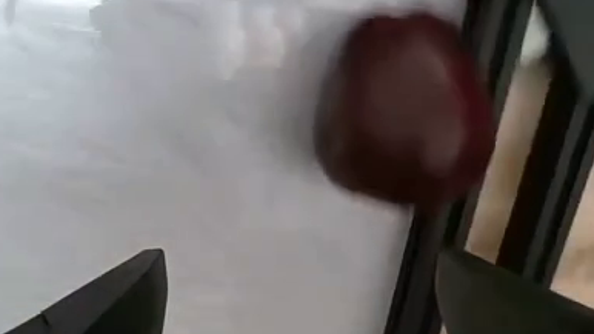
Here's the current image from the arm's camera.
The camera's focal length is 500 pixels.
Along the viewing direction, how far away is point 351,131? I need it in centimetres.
Its depth is about 19.4 centimetres.
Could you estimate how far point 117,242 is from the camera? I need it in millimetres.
Depth: 222 millimetres.
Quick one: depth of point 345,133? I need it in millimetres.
Depth: 196 millimetres.
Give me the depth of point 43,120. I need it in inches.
About 7.9 inches from the camera.
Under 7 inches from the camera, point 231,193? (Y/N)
N.
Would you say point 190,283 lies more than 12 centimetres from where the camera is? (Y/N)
Y.
